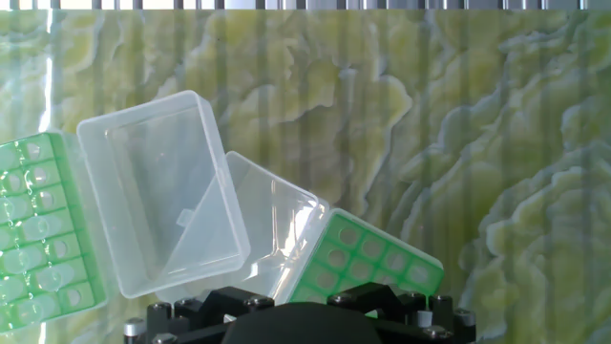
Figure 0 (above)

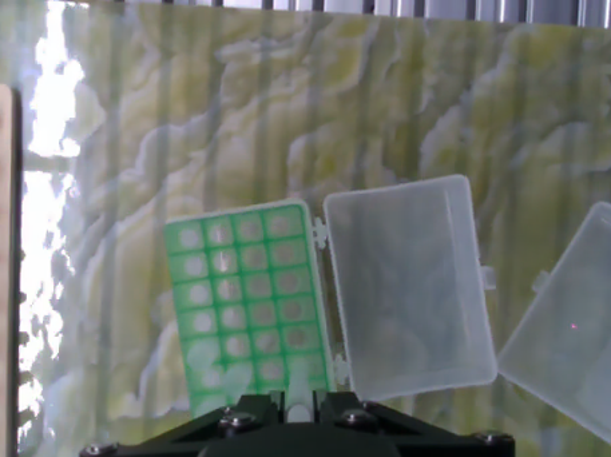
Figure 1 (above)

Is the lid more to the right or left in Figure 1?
Right.
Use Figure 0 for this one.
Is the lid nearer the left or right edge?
Left.
